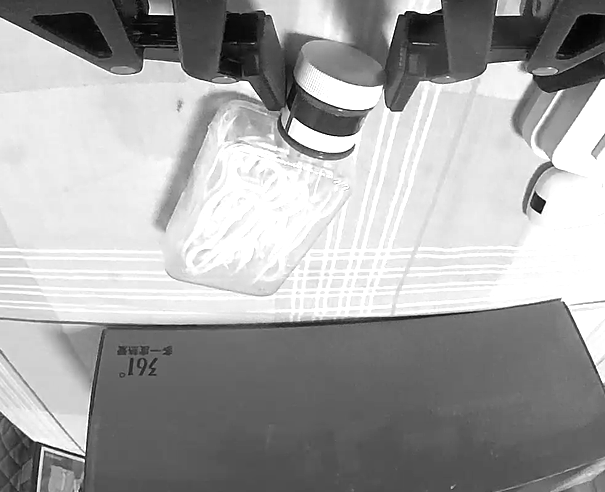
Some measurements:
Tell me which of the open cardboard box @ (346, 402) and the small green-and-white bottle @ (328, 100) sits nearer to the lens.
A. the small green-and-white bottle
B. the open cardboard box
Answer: A
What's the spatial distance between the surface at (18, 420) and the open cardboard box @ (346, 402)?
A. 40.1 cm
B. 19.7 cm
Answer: A
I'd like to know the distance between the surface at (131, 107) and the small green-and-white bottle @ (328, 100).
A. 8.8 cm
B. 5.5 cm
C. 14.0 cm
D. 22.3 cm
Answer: A
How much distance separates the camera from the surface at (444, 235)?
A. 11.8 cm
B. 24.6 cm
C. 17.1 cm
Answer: B
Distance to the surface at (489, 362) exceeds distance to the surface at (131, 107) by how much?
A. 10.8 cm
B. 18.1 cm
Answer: A
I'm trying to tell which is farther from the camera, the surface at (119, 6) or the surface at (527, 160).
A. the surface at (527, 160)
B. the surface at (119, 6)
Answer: A
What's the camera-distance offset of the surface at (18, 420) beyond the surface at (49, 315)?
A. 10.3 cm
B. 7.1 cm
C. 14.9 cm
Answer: C
